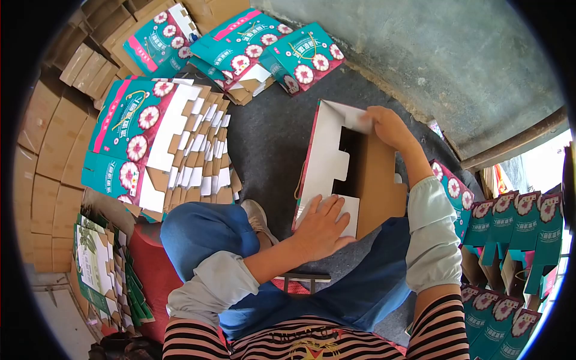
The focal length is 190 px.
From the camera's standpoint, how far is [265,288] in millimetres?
370

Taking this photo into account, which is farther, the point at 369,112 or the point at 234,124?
the point at 234,124

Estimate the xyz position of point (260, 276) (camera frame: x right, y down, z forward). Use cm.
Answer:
(-5.7, 14.5, 27.5)

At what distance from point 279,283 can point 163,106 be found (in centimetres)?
78.2

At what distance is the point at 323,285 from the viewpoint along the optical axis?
65.5 cm

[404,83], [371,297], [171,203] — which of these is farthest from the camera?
[404,83]

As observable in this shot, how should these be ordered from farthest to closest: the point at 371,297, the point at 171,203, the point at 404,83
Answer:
1. the point at 404,83
2. the point at 171,203
3. the point at 371,297

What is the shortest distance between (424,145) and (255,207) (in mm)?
866

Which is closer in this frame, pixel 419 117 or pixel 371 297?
pixel 371 297

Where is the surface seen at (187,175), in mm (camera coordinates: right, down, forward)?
(-364, -42, 547)

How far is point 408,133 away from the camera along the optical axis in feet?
0.903

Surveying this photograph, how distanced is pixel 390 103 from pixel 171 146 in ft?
3.282

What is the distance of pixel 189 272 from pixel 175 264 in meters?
0.032

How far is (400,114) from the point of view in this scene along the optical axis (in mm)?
804

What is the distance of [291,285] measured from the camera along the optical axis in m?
0.650

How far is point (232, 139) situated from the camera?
772 millimetres

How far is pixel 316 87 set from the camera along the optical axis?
82.0cm

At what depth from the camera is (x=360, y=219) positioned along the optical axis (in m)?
0.376

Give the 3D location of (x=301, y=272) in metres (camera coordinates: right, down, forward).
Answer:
(0.024, 0.322, 0.659)

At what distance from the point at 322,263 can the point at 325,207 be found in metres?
0.419

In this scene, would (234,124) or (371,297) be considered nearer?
(371,297)

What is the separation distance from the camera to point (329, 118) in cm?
42.5

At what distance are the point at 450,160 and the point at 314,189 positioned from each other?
33.02 inches
